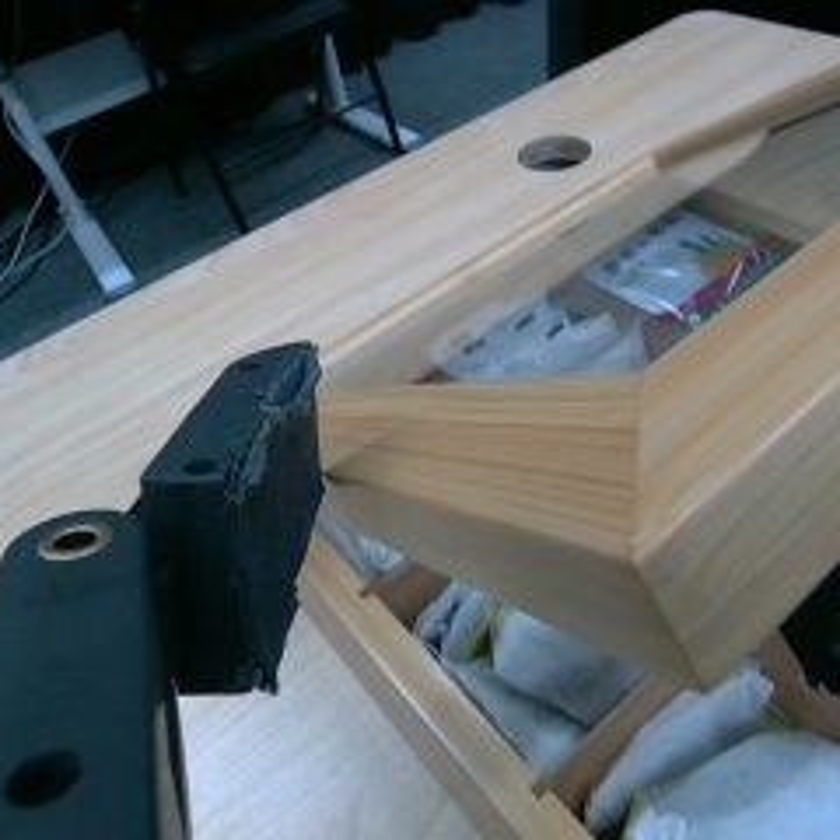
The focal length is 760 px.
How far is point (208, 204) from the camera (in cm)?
191.0
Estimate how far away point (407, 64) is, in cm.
234.9
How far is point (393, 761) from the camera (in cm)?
24.8
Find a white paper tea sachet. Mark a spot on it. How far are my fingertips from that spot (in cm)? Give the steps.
Where the fingertips would meet: pixel (530, 434), depth ≈ 11.2 cm
White paper tea sachet: pixel (712, 719), depth ≈ 19.2 cm
Forward = object depth − fingertip depth = 19.2 − 11.2 = 8.0 cm
Right of the fingertips ≈ 5.3 cm
Down from the fingertips ≈ 7.4 cm
Total distance = √(forward² + right² + down²) = √(8.0² + 5.3² + 7.4²) = 12.1 cm
